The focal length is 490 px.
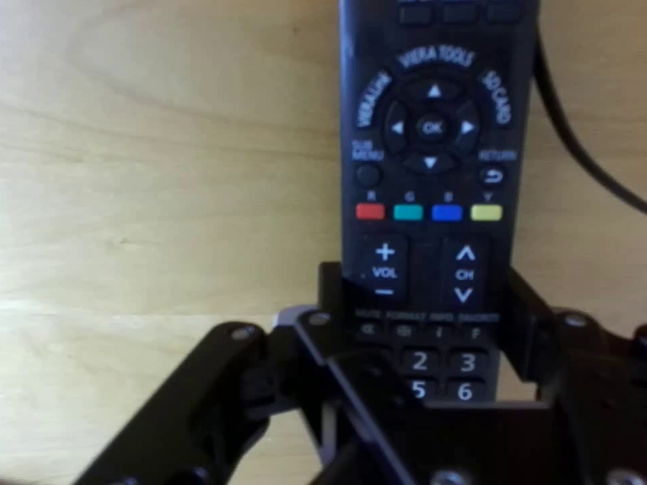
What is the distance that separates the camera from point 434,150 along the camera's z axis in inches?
5.08

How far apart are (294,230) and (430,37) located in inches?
3.10

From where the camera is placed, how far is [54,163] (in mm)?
165

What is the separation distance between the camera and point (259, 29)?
5.77 inches

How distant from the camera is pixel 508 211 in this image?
0.133 meters

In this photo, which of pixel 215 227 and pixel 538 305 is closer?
pixel 538 305

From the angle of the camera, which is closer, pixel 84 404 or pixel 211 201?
pixel 211 201

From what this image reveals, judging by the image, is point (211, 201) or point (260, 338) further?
point (211, 201)

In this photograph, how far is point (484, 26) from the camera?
11.8 centimetres

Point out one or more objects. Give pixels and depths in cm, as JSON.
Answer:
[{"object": "remote controller", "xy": [431, 169], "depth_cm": 13.0}]

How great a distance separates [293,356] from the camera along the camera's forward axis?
0.385 feet

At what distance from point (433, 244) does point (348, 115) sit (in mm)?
42

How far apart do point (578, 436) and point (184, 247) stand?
13.7 centimetres

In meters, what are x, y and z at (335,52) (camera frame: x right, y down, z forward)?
(0.004, -0.057, 0.149)

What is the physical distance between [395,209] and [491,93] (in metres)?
0.038

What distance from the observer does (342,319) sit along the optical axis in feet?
0.414

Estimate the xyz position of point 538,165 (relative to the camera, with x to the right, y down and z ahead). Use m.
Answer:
(0.070, -0.025, 0.162)

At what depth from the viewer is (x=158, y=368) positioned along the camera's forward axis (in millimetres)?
199
